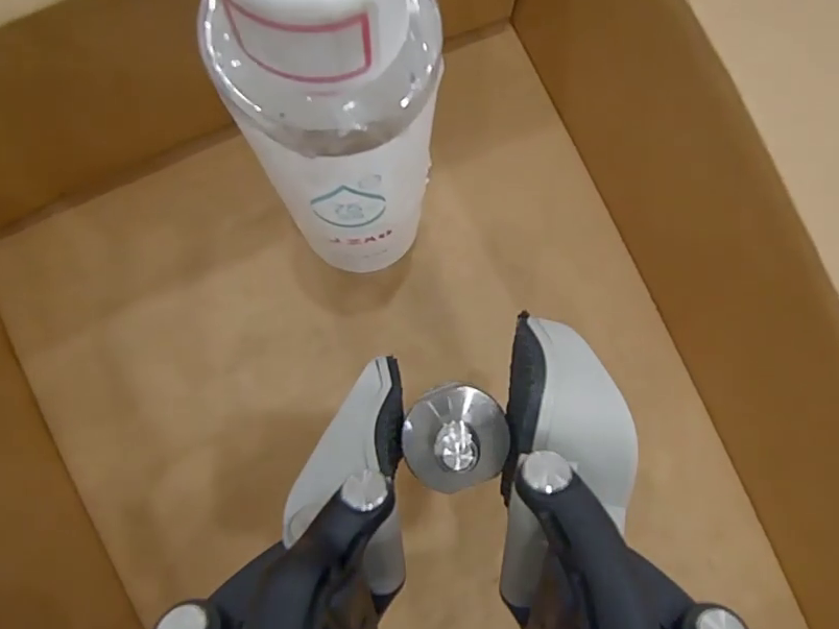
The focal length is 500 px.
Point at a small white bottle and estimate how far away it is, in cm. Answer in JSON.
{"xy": [320, 37], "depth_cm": 6.7}
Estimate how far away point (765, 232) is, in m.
0.132
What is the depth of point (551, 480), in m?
0.088
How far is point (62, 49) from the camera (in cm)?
11.7
